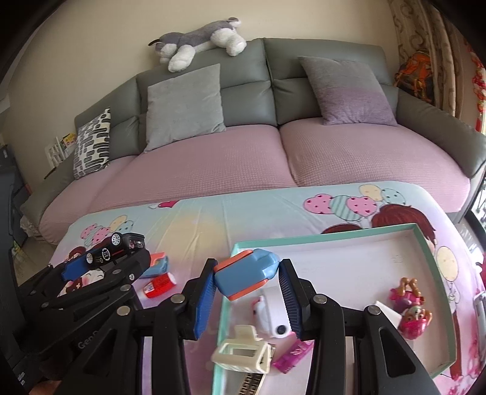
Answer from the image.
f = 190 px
<question>Estimate how far from the lens the orange-and-blue block at <240, 275> is. [cm] Leave out the unit.</question>
<answer>10.2</answer>
<question>What's the end-to-end length of the orange-and-blue block at <240, 275>? [cm] Leave out the unit.</question>
<answer>3.9</answer>
<question>How wide is the orange-and-blue block at <240, 275> from the gripper's point of view? [cm] Leave out the unit.</question>
<answer>2.3</answer>
